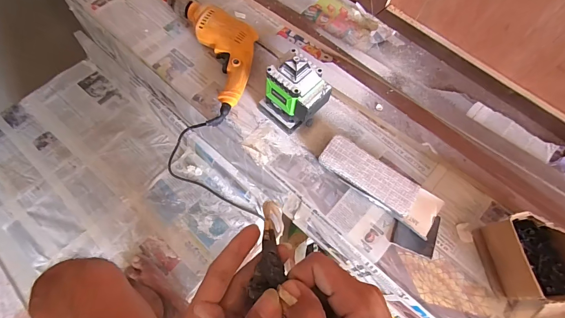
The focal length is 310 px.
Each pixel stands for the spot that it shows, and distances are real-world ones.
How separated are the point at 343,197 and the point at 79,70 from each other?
92.6 centimetres

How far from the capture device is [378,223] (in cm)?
59.5

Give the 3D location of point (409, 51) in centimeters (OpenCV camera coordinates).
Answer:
(30.8, -26.0, 76.1)

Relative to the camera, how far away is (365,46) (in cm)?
76.2

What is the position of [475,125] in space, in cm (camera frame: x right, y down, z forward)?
(41.3, -7.2, 67.4)

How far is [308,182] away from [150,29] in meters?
0.522

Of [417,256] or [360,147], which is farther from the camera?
[360,147]

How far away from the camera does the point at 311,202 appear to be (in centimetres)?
60.6

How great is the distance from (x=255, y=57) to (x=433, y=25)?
1.371ft

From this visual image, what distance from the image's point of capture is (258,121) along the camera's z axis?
66.4 centimetres

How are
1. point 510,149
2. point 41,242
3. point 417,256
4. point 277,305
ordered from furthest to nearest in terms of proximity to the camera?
1. point 41,242
2. point 510,149
3. point 417,256
4. point 277,305

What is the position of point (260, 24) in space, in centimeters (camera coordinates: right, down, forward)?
(-5.3, -32.5, 76.1)

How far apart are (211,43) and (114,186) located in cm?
48.8

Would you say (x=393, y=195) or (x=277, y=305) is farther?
(x=393, y=195)

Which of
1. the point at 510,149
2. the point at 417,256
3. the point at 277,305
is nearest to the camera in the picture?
the point at 277,305

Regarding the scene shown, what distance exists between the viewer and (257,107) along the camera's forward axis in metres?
0.676

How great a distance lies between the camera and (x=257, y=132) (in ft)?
2.139

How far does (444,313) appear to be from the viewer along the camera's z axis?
541 millimetres

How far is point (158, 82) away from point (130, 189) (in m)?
0.331

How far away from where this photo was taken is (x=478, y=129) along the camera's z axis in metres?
0.671

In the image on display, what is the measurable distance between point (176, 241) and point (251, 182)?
0.252 meters

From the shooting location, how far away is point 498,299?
554 millimetres
